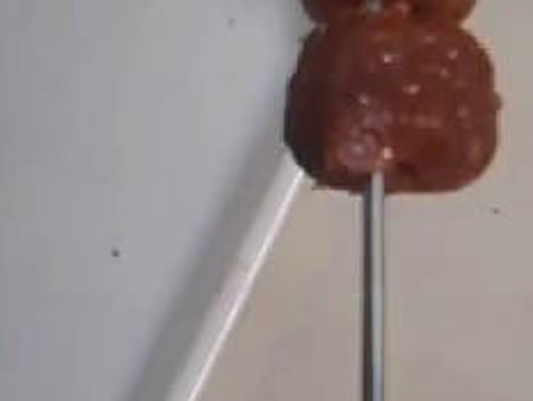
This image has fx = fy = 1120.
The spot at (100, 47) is 0.000 m above the table.
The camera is 0.251 m above the table.
